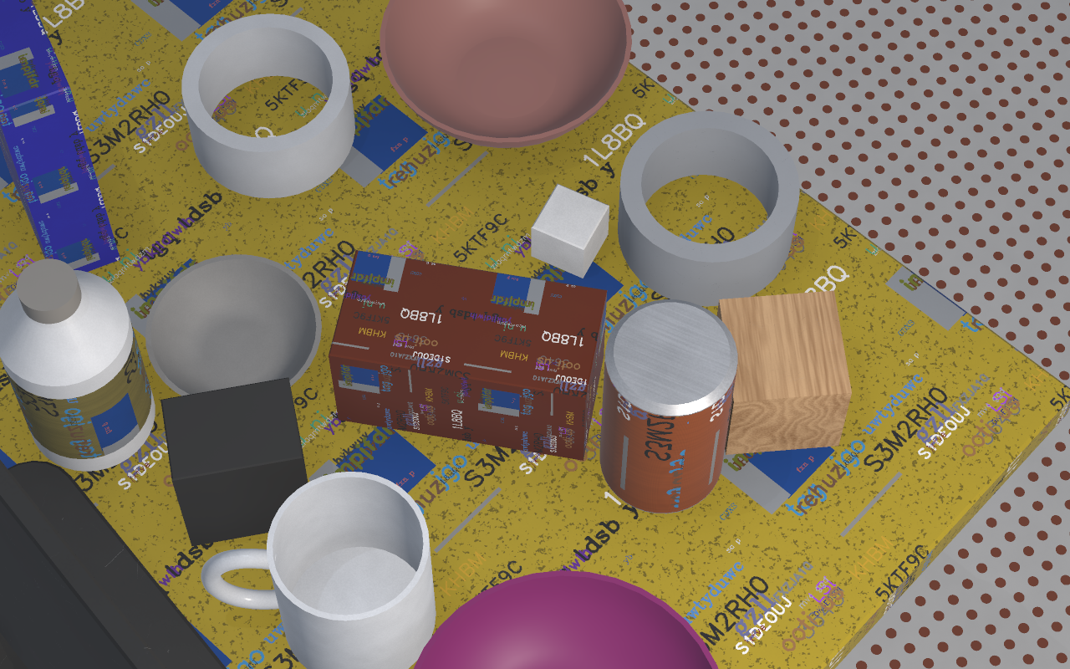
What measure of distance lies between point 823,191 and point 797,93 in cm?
12.4

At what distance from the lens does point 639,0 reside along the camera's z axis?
8.562 feet

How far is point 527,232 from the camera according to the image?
137.4cm

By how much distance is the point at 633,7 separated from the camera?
8.548ft

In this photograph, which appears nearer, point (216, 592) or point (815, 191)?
point (216, 592)

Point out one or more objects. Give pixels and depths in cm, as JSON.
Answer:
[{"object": "mug", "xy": [342, 570], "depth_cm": 126.8}]

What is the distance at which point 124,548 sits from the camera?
1267 millimetres

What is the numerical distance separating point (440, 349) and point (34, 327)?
0.207 metres

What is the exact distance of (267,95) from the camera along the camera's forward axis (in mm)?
1420

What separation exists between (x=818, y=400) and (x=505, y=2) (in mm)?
337

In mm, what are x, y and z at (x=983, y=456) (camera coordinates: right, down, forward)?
(242, 66, 1305)

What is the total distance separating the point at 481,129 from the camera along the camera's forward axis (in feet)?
4.594

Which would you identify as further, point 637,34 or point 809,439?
point 637,34

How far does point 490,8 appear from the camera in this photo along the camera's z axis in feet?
4.718

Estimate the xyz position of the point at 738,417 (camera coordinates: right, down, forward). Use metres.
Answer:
(0.107, 0.044, 1.267)

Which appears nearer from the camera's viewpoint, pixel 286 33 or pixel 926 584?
pixel 286 33

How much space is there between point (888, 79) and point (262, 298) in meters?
1.351

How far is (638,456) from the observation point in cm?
123.1
